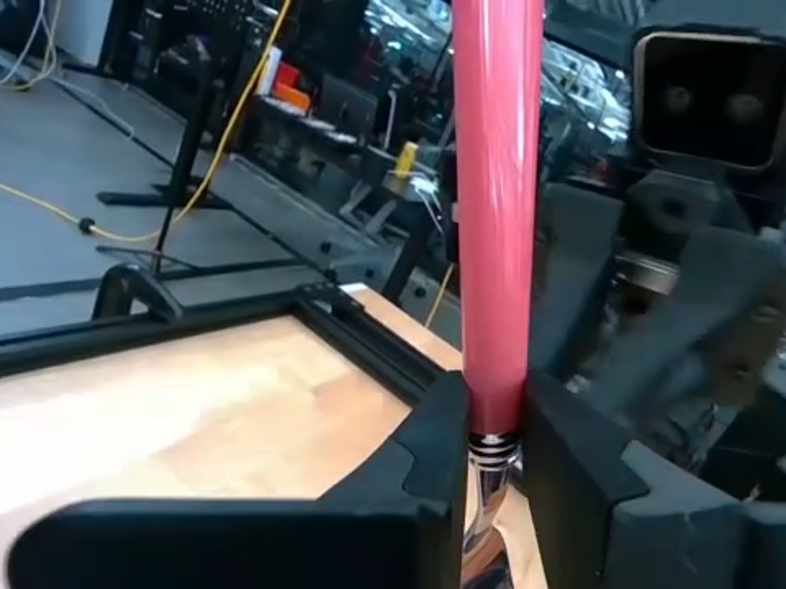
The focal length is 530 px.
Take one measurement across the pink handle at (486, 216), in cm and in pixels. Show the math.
Actual span ≈ 1.2 cm
Edge pixels: (459, 216), (533, 216)
Span in the image = 533 - 459 = 74 px
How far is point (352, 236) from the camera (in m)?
3.445
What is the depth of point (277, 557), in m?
0.036
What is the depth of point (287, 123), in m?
2.043
